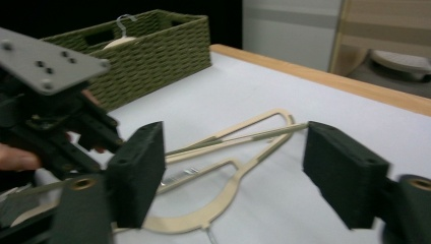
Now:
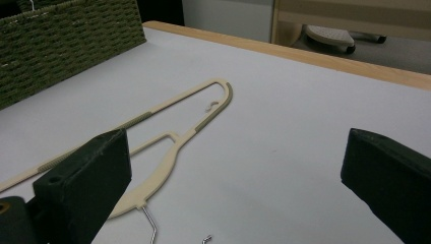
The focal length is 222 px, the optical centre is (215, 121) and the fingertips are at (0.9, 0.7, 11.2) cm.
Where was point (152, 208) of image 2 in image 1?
[214, 231]
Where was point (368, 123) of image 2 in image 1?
out of view
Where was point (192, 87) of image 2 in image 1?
[255, 116]
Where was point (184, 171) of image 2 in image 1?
[245, 200]
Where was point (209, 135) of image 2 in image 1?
[270, 167]
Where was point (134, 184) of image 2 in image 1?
[200, 204]
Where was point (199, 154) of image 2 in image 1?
[260, 185]
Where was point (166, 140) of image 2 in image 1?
[229, 166]
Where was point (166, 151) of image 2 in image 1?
[229, 177]
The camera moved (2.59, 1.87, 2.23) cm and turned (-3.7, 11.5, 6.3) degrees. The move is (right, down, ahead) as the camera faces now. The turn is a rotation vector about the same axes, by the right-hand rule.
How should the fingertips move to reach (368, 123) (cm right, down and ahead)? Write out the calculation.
Same point in image 1: out of view, so can't triangulate
Depth ≈ 27.6 cm
Right of the camera ≈ 19.3 cm
Down from the camera ≈ 0.2 cm
Offset = (right, down, depth) - fingertips = (19.3, 0.2, 27.6) - (0.9, 0.7, 11.2) = (18.4, -0.5, 16.4) cm
If I closed now, would that point be between the fingertips? no
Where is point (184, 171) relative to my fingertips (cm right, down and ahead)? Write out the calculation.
Same point in image 1: (245, 200)
Lens distortion: small
Corrected for the turn = (245, 200) rotated by (3.7, -11.5, -6.3) degrees = (208, 182)
Disparity in x = 208 - 184 = 24 px
Pixels from centre = 208 - 215 = -7 px
Depth = (focal length · move right - pixels from centre · move ahead) / disparity = (222 · 2.59 - (-7) · 2.23) / 24 = (574.98 - (-15.61)) / 24 = 590.59 / 24 = 24.6 cm
Right of the camera = (x - centre x) · depth / focal length = (184 - 215) · 24.6 / 222 = -3.4 cm
Down from the camera = (y - centre y) · depth / focal length = (171 - 121) · 24.6 / 222 = 5.5 cm
Offset = (right, down, depth) - fingertips = (-3.4, 5.5, 24.6) - (0.9, 0.7, 11.2) = (-4.3, 4.8, 13.4) cm
If I closed now, would that point be between the fingertips? no
